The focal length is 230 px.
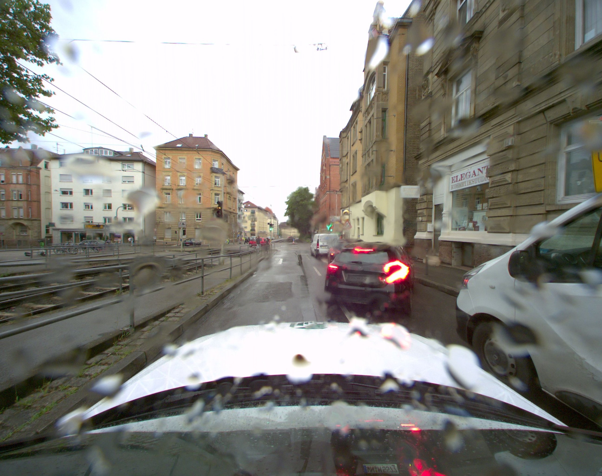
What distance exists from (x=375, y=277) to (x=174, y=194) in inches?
2017

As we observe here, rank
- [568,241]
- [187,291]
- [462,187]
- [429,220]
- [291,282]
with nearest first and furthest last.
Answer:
1. [568,241]
2. [187,291]
3. [291,282]
4. [462,187]
5. [429,220]

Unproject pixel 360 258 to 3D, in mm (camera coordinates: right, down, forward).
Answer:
(1104, 437, 4511)

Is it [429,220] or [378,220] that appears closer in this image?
[429,220]

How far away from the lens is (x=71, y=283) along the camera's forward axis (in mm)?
8106

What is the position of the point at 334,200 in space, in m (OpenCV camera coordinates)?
(6.80, -8.50, 53.23)

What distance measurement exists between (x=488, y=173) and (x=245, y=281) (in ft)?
29.7

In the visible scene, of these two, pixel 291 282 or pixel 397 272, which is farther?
pixel 291 282

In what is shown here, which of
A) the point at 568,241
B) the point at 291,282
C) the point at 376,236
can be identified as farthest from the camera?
the point at 376,236

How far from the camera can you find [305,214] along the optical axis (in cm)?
7624

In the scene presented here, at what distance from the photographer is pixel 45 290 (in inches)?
274

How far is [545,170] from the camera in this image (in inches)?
234

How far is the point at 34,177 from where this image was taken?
45.1 m

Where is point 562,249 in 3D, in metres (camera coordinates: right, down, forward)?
(1.95, 0.09, 1.71)

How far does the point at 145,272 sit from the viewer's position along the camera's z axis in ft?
34.3

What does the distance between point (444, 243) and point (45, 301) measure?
13645mm

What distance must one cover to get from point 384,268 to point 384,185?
1374 centimetres

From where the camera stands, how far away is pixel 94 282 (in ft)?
25.6

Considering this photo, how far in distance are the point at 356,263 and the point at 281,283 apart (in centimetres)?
363

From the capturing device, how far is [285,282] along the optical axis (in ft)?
24.6

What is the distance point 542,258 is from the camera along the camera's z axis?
1839mm

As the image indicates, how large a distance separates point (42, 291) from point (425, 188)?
49.9 ft

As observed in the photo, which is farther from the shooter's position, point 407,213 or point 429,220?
point 407,213
